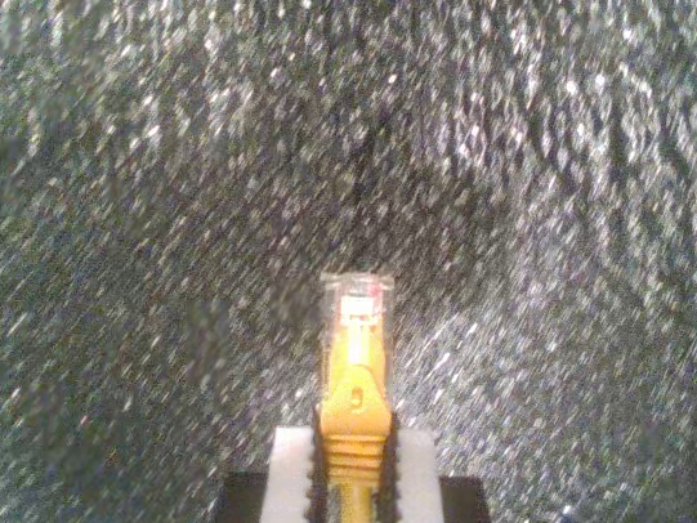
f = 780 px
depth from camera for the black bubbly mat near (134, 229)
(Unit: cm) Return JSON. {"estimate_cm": 30.8}
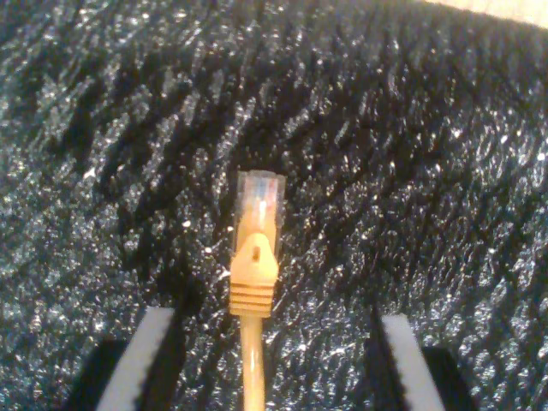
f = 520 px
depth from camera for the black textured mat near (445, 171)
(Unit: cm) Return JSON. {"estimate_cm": 14.4}
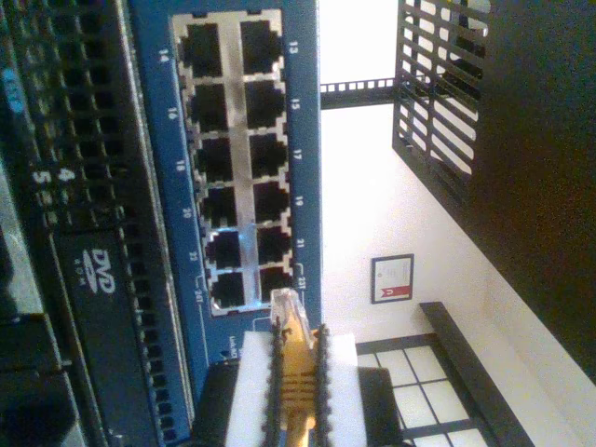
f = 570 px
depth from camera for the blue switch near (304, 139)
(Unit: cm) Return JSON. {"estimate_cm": 15.1}
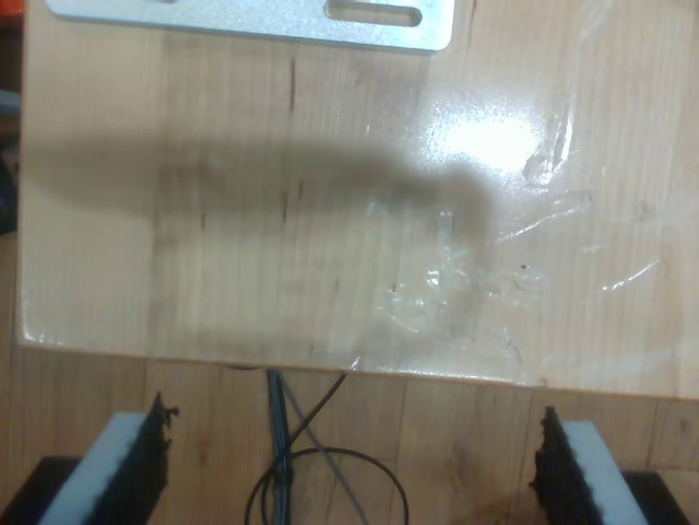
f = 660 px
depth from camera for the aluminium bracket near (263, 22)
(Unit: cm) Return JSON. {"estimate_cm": 21.1}
